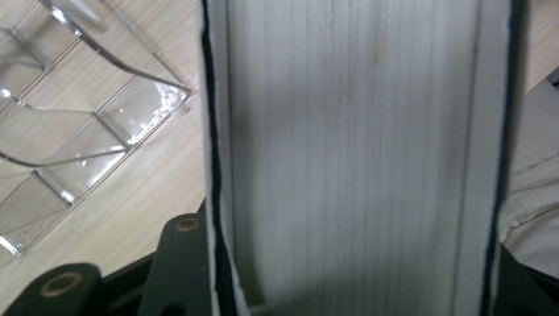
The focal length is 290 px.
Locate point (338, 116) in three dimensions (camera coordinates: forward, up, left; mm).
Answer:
(55, 8, -11)

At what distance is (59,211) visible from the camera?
0.272m

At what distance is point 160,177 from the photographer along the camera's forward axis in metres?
0.275

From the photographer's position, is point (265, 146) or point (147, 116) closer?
point (265, 146)

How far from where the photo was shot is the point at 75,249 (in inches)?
10.94

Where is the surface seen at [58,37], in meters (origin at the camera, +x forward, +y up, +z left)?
(0.250, 0.107, 0.195)

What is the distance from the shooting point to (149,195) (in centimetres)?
27.7

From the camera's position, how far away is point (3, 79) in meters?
0.252

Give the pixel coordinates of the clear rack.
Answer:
(71, 132)

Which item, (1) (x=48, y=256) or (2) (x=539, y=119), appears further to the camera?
(2) (x=539, y=119)

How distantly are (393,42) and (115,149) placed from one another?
0.278 metres

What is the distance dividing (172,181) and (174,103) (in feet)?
0.244

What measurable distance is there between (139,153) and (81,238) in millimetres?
103

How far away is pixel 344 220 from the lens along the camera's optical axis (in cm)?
5.8

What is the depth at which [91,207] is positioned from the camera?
27.3 cm

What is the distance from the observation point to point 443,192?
0.184 feet

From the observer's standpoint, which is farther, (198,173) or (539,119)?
(539,119)

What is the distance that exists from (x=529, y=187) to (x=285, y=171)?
427 millimetres
